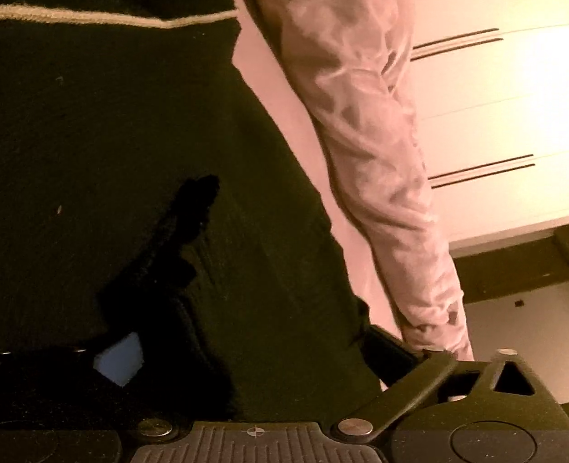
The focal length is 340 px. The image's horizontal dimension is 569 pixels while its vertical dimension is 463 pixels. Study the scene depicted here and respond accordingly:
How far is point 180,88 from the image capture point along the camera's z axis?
0.608 ft

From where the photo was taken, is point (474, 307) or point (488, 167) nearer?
point (488, 167)

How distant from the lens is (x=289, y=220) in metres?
0.278

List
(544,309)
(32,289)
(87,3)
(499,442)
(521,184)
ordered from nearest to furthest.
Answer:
1. (499,442)
2. (32,289)
3. (87,3)
4. (521,184)
5. (544,309)

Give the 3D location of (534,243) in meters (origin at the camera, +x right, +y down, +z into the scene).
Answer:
(2.927, 0.094, 3.190)

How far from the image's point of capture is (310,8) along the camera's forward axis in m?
0.381

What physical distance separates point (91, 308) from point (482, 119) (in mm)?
2218

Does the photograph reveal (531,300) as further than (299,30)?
Yes

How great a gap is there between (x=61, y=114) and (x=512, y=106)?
2.271 metres

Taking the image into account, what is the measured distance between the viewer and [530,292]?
277.3 centimetres

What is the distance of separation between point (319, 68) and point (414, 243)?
1.074ft

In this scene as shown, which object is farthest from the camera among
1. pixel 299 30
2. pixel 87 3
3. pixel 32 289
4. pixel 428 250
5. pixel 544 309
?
pixel 544 309

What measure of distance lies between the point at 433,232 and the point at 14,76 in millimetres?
616

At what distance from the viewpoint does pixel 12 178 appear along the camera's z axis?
0.087 m

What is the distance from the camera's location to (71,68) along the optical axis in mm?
112

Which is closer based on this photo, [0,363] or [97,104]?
[0,363]

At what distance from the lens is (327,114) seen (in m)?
0.456

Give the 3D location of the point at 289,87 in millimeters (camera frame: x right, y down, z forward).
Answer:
(10, -195, 434)

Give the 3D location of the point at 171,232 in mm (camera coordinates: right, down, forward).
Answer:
(-54, 0, 158)

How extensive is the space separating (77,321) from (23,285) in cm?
2.5

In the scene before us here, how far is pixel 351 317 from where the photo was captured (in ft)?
1.232

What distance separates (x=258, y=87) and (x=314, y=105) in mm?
131

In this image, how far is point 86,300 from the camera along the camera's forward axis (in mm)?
111
